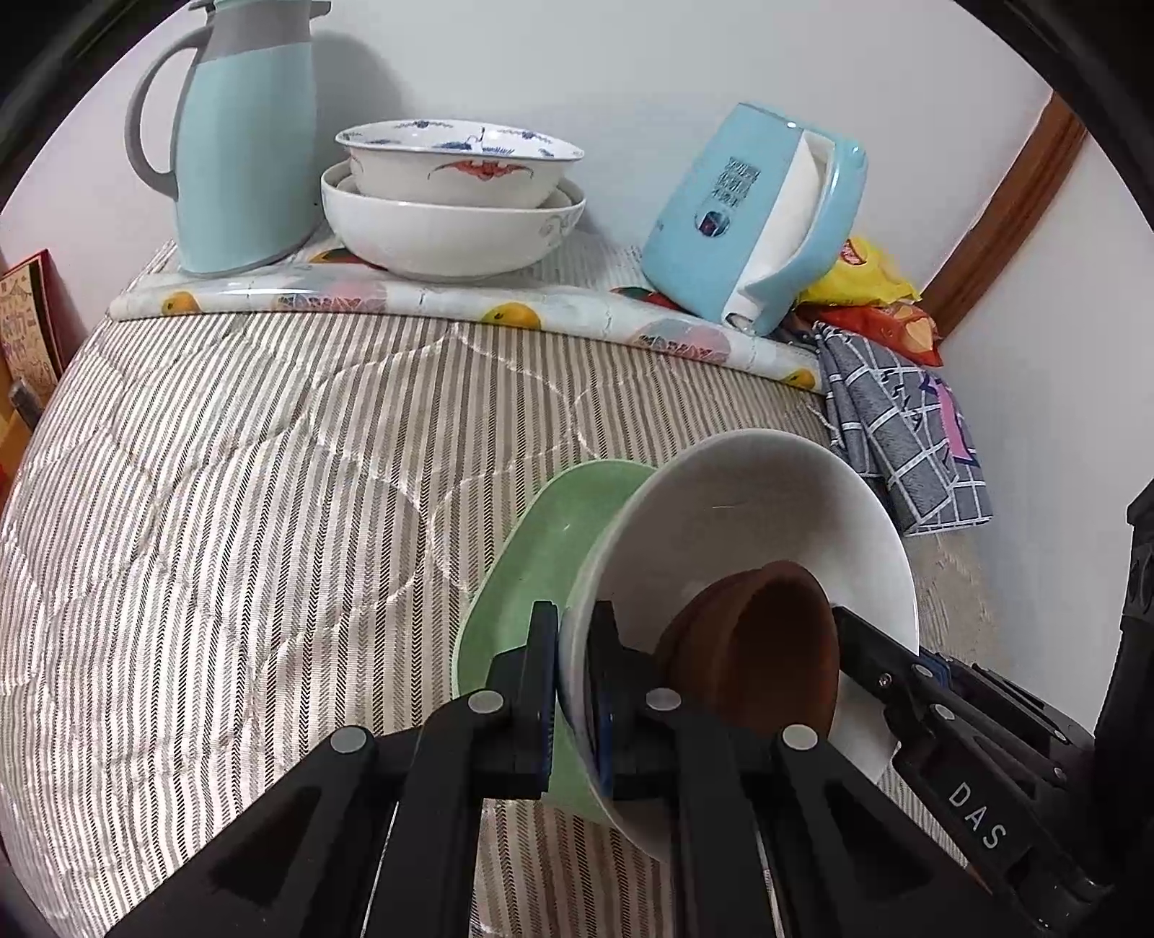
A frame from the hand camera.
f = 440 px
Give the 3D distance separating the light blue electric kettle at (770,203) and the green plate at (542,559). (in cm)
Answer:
30.2cm
